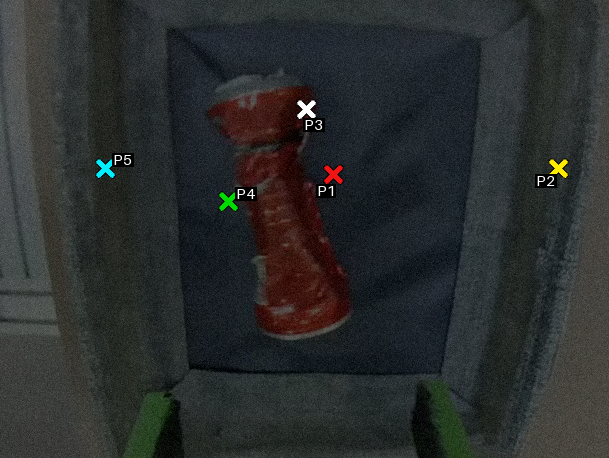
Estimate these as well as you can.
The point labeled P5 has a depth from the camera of 0.26 m.
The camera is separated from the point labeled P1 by 0.29 m.
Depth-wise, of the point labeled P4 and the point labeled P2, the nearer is the point labeled P2.
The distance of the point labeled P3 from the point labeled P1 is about 0.06 m.
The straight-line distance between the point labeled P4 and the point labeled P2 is 0.17 m.
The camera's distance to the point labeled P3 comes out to 0.25 m.
